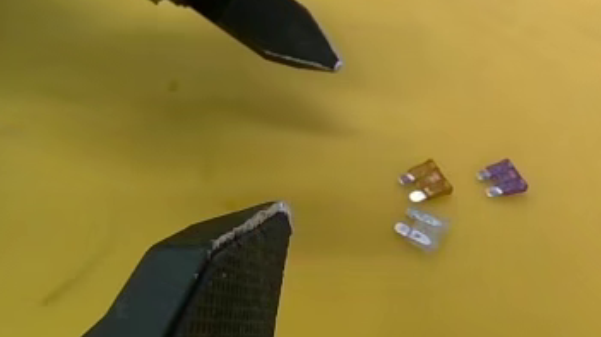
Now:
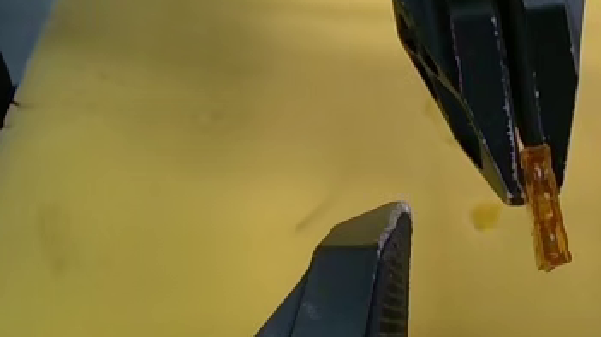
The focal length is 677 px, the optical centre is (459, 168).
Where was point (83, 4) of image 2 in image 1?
out of view
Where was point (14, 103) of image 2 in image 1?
out of view
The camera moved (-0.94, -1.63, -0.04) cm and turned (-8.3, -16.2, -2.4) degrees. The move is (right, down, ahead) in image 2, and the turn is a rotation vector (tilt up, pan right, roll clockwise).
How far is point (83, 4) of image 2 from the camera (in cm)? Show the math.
In image 1: out of view, so can't triangulate
Depth by eye ≈ 28.7 cm
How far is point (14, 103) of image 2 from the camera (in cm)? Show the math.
In image 1: out of view, so can't triangulate
Depth by eye ≈ 25.9 cm
